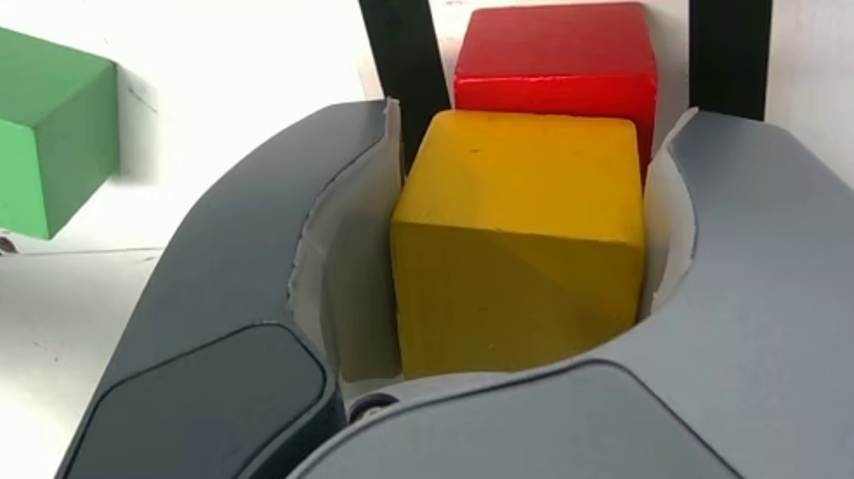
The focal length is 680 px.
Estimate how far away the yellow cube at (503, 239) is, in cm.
10.7
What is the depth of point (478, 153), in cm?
12.4
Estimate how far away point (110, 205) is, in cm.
23.5
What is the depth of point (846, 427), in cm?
5.5
